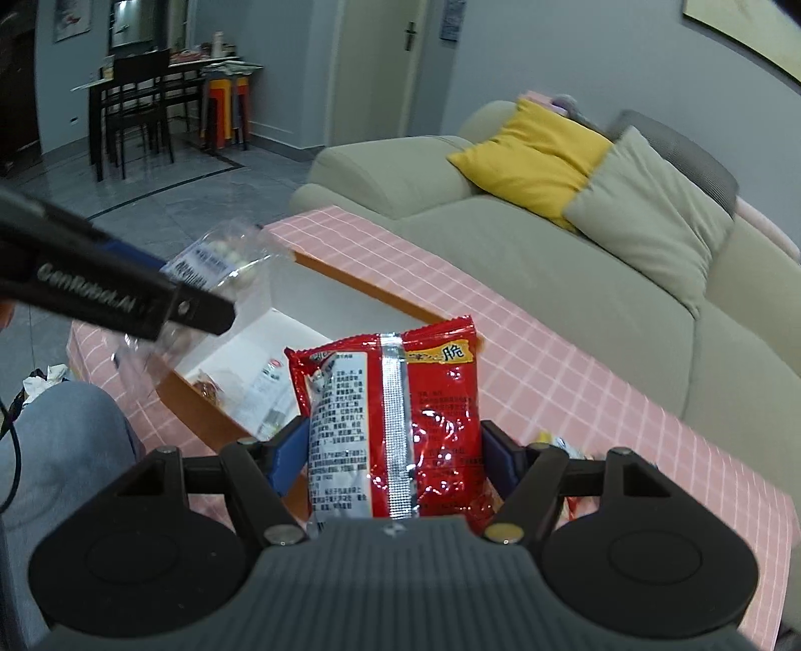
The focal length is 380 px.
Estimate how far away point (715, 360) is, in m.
0.604
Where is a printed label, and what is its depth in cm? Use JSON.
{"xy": [338, 446], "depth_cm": 12.0}
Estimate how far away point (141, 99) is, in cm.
205.8
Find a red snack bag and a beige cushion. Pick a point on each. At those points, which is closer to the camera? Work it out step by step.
Red snack bag: at (390, 405), depth: about 12.7 cm
Beige cushion: at (641, 209), depth: about 77.6 cm
Depths: 12.7 < 77.6
Answer: red snack bag
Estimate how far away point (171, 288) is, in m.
0.107
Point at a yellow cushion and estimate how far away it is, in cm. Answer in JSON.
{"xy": [540, 159], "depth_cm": 92.4}
